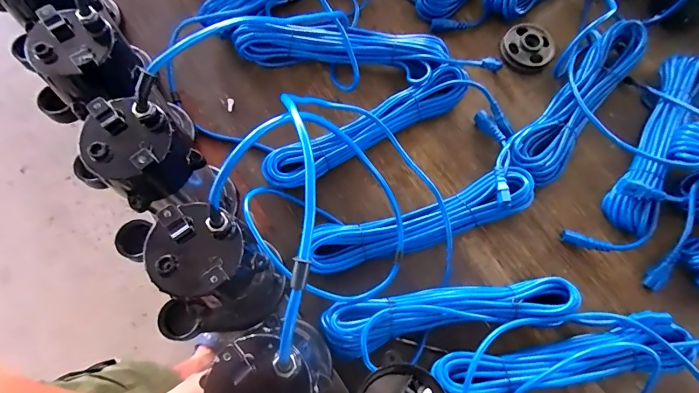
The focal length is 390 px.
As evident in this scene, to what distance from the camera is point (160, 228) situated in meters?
0.338

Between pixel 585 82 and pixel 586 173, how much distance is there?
0.510 ft

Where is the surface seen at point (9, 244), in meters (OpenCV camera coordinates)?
(-1.187, 0.168, 1.361)

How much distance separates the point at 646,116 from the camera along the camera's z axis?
0.674 m

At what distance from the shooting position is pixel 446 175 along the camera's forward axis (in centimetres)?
62.7

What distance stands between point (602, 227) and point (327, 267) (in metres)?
0.437

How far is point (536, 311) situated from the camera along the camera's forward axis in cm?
51.5

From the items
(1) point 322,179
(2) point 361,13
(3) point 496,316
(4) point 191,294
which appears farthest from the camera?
(2) point 361,13

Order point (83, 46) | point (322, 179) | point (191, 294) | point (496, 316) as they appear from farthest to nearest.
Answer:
1. point (322, 179)
2. point (496, 316)
3. point (83, 46)
4. point (191, 294)

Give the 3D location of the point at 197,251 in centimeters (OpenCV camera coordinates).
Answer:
(-13.6, 5.0, 35.0)

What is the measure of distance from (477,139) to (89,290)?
1355 mm

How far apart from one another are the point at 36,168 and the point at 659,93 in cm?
184.7

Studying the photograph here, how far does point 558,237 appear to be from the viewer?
23.95 inches

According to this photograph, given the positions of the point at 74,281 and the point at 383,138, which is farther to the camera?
the point at 74,281

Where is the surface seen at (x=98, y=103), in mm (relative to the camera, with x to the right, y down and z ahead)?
(-237, -88, 368)

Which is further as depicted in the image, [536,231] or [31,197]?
[31,197]

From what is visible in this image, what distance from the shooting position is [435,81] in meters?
0.626

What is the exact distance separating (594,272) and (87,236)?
4.995 feet

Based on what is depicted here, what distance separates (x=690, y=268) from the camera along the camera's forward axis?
0.578 m

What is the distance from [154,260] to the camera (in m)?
0.332

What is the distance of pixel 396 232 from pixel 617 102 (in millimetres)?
471

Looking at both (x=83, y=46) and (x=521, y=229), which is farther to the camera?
(x=521, y=229)

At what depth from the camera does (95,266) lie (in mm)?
1365
